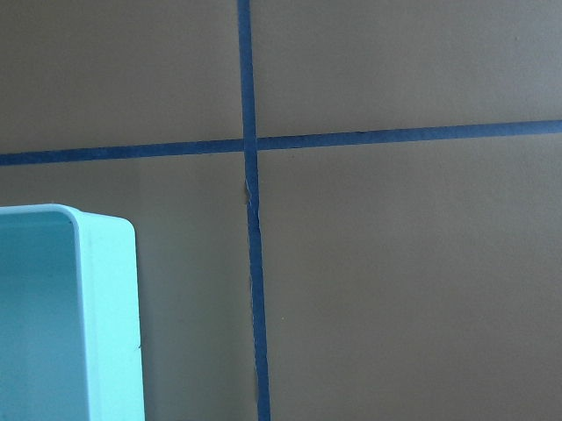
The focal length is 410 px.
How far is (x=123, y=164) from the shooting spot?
329mm

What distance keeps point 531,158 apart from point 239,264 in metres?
0.25

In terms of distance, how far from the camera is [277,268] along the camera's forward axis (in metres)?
0.33

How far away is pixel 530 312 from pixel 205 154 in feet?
0.95

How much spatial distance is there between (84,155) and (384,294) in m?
0.27

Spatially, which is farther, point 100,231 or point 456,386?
point 456,386

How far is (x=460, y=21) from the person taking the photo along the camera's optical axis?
0.33 meters

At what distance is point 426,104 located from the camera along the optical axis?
325 mm

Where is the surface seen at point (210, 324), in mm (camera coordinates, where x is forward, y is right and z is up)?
(327, -58, -93)

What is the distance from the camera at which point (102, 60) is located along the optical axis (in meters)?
0.33

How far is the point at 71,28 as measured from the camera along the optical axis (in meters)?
0.33

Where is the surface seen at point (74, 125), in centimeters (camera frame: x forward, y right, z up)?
(33.0, -16.9, 6.8)

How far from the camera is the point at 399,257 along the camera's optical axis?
0.33m

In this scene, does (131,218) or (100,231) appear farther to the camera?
(131,218)

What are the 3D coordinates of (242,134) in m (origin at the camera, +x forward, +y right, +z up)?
(0.328, -0.032, 0.060)

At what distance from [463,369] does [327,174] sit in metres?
0.19

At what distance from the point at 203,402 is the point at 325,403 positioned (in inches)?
3.86

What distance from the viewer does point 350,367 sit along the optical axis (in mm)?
325

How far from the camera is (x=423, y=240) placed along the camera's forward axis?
325 millimetres

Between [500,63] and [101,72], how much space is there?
1.058 feet

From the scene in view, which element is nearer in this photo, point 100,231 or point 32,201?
point 100,231
